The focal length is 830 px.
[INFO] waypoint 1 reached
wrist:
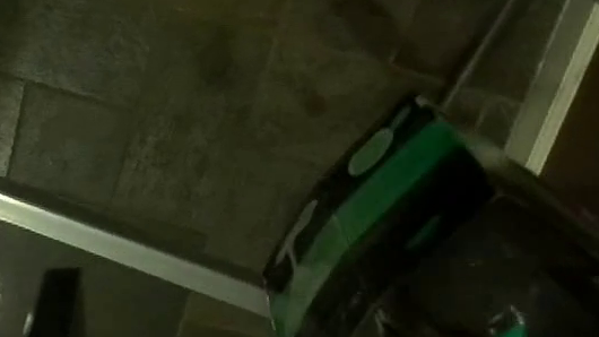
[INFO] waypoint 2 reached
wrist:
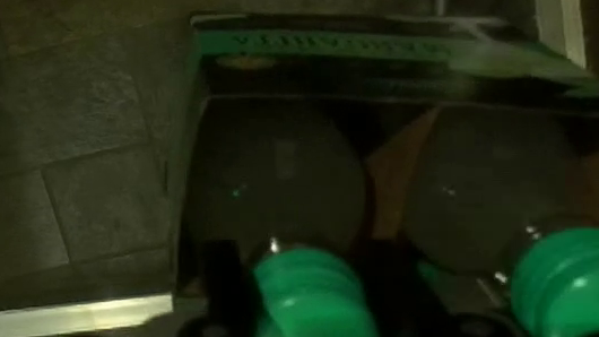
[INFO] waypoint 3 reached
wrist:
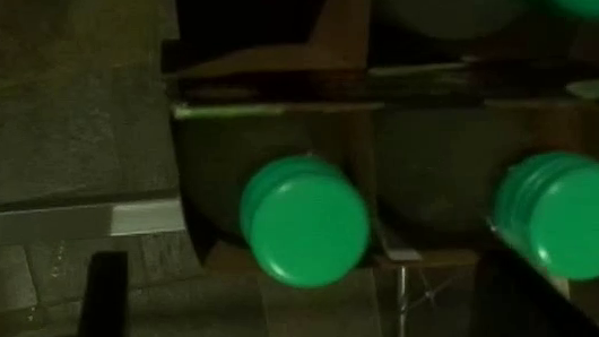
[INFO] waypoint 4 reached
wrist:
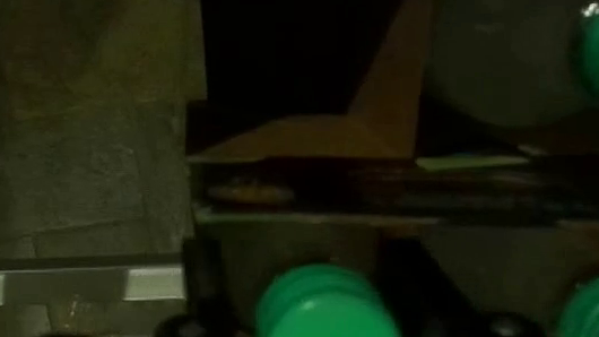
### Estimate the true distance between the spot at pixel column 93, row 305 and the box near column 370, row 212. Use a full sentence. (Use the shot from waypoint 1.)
A straight line from the spot at pixel column 93, row 305 to the box near column 370, row 212 would be 39.6 inches long.

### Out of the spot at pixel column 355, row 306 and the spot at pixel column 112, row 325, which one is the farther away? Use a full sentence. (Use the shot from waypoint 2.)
Between the spot at pixel column 355, row 306 and the spot at pixel column 112, row 325, the more distant from the lens is the spot at pixel column 112, row 325.

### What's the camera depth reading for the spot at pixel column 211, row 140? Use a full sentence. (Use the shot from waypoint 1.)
The spot at pixel column 211, row 140 lies at roughly 46.3 inches from the camera.

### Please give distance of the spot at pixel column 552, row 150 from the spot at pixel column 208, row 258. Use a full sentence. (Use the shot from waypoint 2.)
The vector from the spot at pixel column 552, row 150 to the spot at pixel column 208, row 258 has a length of 3.1 inches.

